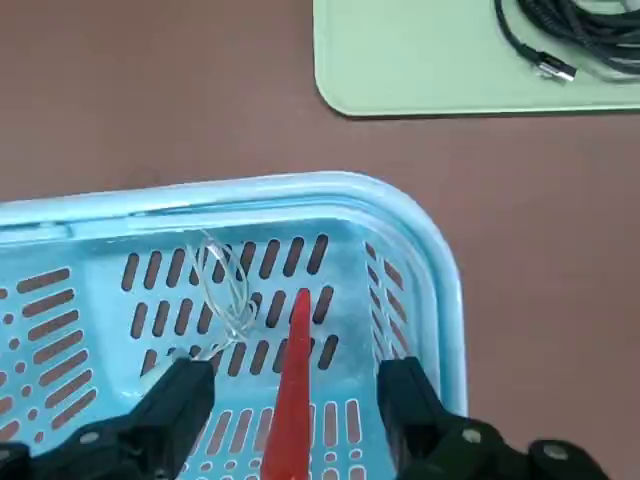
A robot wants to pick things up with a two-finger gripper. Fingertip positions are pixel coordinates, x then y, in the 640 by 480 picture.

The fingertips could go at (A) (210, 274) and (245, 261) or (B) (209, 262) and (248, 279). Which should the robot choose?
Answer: A

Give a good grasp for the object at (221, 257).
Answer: [[214, 270], [238, 258]]

